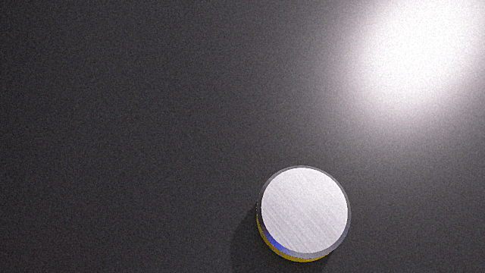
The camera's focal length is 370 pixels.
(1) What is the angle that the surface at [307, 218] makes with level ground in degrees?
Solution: 0
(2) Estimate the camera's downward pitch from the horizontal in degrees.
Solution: 65
